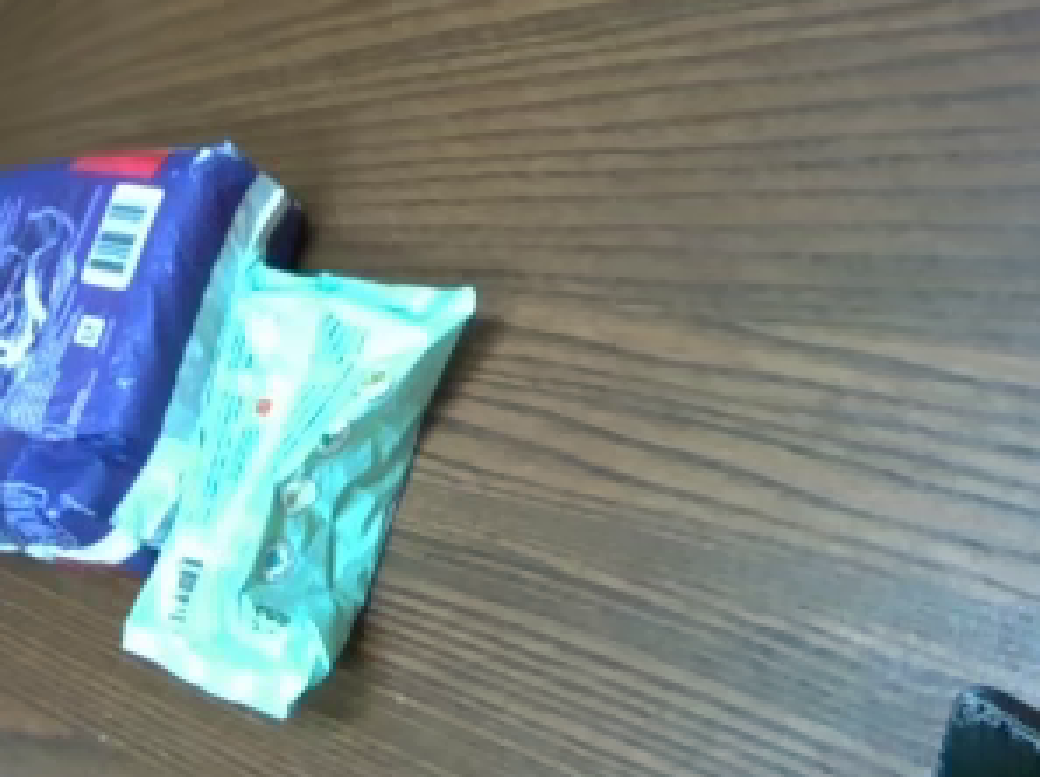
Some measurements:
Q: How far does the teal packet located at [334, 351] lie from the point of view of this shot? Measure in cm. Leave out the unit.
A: 31.6
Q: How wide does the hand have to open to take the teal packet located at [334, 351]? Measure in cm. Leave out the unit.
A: 5.9
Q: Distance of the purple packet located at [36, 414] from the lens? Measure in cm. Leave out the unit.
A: 33.6
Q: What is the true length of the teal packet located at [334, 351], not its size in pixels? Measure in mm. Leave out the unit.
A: 121
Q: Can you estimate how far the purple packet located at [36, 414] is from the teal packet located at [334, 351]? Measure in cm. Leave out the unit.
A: 9.3
